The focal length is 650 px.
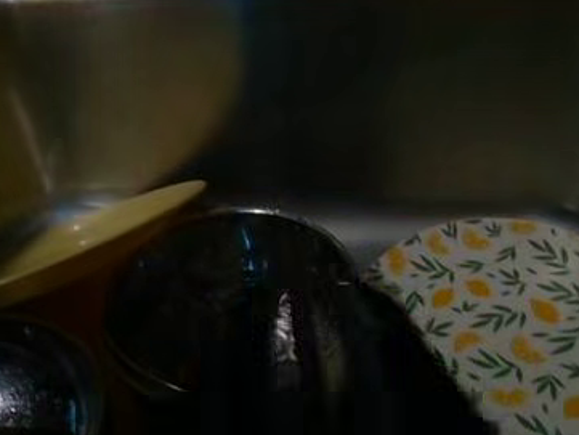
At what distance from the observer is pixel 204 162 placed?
1.518 feet

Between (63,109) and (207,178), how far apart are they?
11.2 centimetres

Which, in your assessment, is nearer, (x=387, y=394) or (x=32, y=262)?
(x=387, y=394)

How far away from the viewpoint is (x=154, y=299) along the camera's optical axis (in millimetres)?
383

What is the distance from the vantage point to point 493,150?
1.412 ft

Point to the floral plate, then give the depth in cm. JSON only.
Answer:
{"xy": [525, 341], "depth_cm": 39.0}

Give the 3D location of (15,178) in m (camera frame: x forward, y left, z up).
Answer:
(0.459, 0.199, 0.028)

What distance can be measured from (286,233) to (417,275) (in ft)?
0.33

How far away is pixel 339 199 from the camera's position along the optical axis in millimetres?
473

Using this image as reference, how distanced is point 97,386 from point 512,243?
28.0 cm

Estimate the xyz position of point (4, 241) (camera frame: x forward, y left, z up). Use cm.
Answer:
(46.6, 21.0, -1.8)

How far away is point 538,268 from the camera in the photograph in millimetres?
421

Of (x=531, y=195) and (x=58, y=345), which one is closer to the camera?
(x=58, y=345)

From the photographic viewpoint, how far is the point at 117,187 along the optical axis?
1.578 feet

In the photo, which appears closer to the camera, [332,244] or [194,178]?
[332,244]

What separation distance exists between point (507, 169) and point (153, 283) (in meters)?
0.24

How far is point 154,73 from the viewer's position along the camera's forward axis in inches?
16.56

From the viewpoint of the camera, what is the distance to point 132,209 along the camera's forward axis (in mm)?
387
